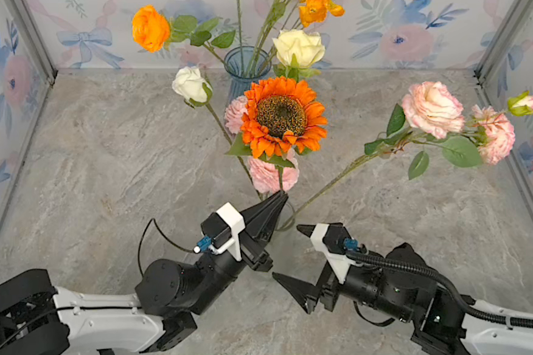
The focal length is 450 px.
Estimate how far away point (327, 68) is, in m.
1.265
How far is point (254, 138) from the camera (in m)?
0.474
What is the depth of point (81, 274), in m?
0.888
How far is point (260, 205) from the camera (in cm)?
63.6
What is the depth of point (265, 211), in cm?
63.2
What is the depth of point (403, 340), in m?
0.814
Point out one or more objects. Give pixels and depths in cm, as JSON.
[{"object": "large orange ranunculus stem", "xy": [153, 32], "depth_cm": 72.0}, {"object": "orange poppy flower stem", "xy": [316, 3], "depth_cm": 83.4}]
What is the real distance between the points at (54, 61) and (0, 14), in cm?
21.6
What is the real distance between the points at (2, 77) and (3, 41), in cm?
8.4
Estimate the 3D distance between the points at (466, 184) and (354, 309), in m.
0.475
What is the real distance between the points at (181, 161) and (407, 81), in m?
0.643
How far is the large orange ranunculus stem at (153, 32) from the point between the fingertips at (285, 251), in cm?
41.4
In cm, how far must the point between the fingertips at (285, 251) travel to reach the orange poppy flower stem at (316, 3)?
44.4
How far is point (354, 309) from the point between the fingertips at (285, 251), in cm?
13.8
